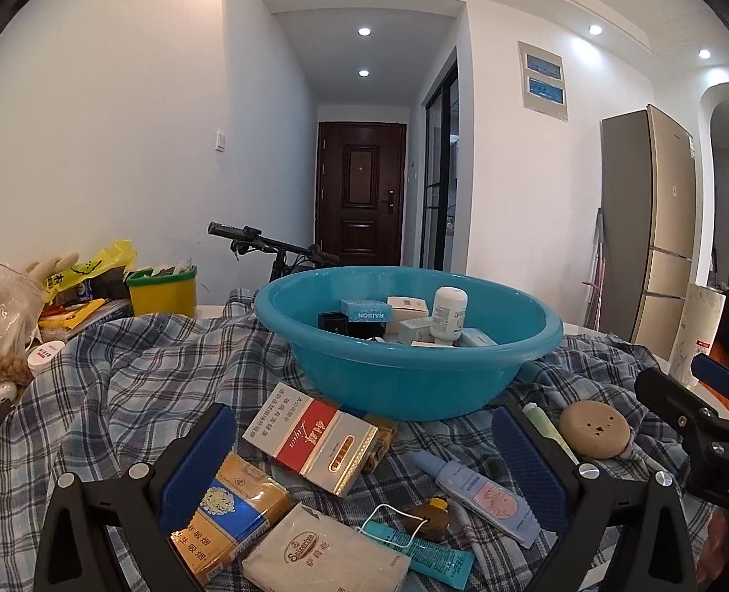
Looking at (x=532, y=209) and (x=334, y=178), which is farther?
(x=334, y=178)

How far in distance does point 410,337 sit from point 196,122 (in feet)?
3.965

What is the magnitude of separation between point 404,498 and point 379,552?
0.216 feet

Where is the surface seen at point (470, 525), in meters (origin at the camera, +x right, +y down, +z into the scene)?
(0.068, 0.144, 0.147)

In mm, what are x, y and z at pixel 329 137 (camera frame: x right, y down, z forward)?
(-481, -2199, 3857)

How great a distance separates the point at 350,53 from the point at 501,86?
1.629 m

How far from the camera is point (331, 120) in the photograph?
3.783 metres

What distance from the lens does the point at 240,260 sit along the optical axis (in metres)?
1.651

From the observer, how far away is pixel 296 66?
2.279 metres

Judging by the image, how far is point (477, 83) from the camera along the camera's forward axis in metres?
1.330

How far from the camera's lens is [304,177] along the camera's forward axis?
3255 mm

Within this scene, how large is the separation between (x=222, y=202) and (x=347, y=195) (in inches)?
115.33

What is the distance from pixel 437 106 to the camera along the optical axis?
2486 millimetres

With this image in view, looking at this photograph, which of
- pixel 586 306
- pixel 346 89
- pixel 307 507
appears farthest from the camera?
pixel 346 89

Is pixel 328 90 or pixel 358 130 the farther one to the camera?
pixel 358 130

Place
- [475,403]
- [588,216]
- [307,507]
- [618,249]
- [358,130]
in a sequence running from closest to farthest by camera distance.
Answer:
[307,507] < [475,403] < [618,249] < [588,216] < [358,130]

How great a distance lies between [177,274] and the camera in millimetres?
465

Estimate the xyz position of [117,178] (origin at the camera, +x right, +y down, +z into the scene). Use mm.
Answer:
(-684, -342, 608)

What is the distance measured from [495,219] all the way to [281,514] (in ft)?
5.555

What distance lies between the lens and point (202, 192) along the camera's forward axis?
1.129 m

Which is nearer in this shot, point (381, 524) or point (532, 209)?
point (381, 524)

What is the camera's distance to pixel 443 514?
0.481 feet

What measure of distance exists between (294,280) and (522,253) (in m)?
1.572
